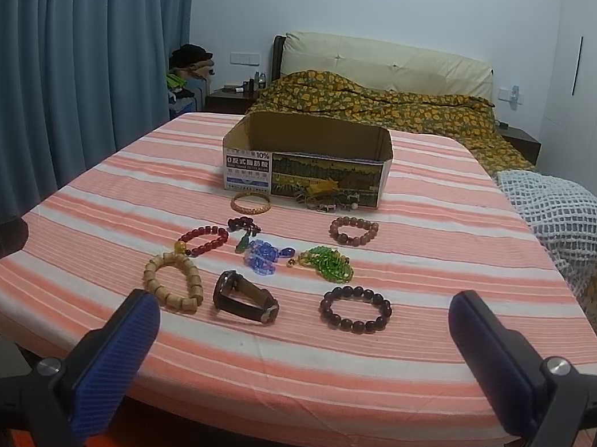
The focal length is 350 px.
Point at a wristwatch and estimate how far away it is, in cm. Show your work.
Position in the image: (230, 283)
Edge pixels: (215, 286), (279, 308)
Apparent span = √((279 - 215)² + (308 - 286)²) = 68 px
True span ≈ 7.0 cm
Distance from the camera = focal length × true span / apparent span = 350 × 7.0 / 68 = 36.0 cm
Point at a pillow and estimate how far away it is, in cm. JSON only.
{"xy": [577, 229], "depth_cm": 82.6}
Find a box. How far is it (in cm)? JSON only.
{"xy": [279, 154], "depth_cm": 58.4}
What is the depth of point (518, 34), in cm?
234.8
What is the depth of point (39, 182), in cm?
136.1
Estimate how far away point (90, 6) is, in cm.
145.8
